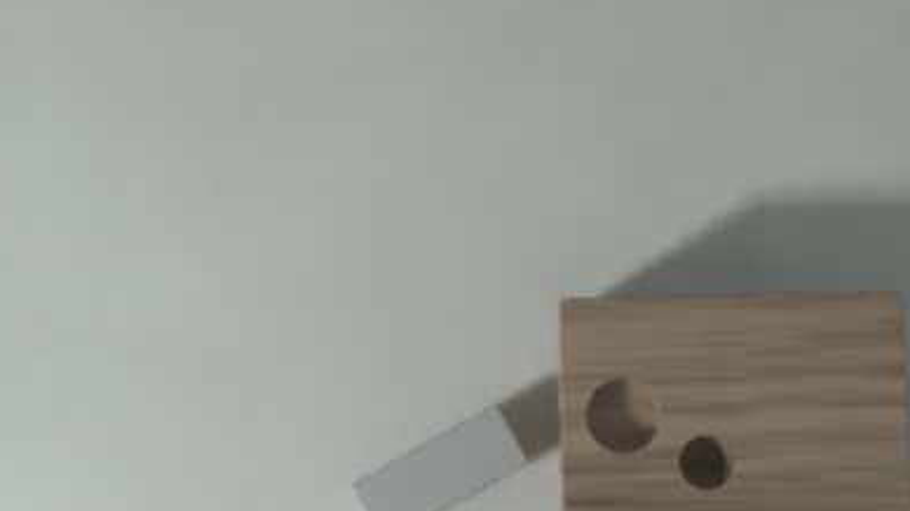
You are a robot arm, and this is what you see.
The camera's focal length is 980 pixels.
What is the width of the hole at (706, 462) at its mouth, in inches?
0.6in

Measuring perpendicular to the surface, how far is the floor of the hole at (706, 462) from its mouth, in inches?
0.6in

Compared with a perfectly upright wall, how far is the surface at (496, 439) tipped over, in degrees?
90 degrees

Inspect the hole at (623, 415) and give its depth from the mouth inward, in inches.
0.3in

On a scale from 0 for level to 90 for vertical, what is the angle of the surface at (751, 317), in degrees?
0 degrees

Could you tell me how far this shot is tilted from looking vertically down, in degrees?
13 degrees

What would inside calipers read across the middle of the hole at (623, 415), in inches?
0.9in

